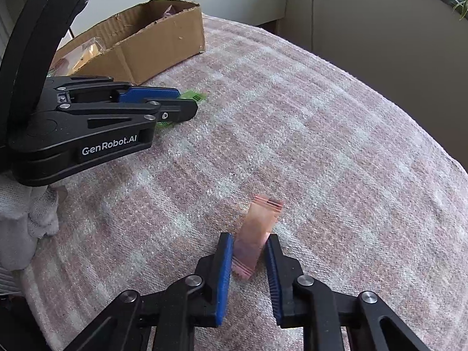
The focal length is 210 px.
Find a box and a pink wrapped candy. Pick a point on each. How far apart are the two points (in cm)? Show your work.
Box: at (148, 44), depth ≈ 16.1 cm
Pink wrapped candy: at (257, 232), depth ≈ 11.7 cm
Offset across the image ≈ 19.7 cm
Depth offset = 16.1 − 11.7 = 4.4 cm
Straight-line distance = √(offset across the image² + depth offset²) = √(19.7² + 4.4²) = 20.2 cm
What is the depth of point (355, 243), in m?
0.13
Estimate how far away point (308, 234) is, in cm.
12.9
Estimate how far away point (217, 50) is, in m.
0.22
